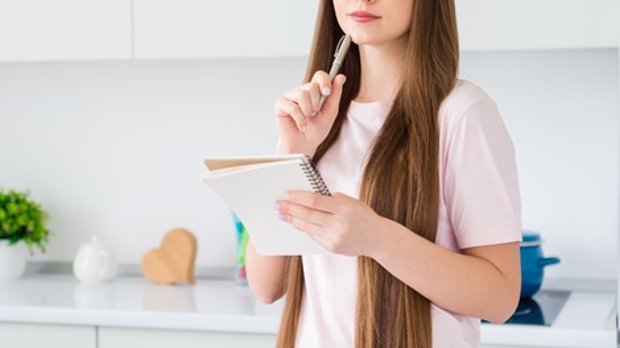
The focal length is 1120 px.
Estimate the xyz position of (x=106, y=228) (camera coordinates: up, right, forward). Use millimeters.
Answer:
(-158, -586, 3212)

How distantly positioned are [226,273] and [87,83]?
2.23 ft

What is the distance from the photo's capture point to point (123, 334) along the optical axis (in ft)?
8.56

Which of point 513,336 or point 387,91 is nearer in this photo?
point 387,91

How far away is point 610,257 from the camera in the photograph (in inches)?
114

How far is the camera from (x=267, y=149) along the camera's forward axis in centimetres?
309

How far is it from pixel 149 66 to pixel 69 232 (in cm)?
54

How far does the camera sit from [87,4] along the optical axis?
2.81 meters

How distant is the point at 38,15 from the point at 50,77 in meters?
0.42

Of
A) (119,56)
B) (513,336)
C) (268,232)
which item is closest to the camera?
(268,232)

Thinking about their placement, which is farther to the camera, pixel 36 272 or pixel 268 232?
pixel 36 272

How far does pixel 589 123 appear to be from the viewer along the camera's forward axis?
2.89 m

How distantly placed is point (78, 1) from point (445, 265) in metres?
1.65

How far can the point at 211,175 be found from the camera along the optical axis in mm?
1364

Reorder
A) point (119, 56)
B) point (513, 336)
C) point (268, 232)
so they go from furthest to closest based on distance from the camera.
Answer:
point (119, 56) → point (513, 336) → point (268, 232)

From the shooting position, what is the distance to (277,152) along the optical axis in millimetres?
1566

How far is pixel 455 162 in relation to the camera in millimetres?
1511

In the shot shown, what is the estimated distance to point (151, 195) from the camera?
125 inches

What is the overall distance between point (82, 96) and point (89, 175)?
0.75ft

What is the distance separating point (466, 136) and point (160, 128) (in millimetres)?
1786

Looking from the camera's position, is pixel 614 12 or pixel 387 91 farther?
pixel 614 12

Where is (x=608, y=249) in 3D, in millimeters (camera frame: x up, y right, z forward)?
(-190, 751, 2901)

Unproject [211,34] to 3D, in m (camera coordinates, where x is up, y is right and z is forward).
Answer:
(0.34, -0.24, 2.76)
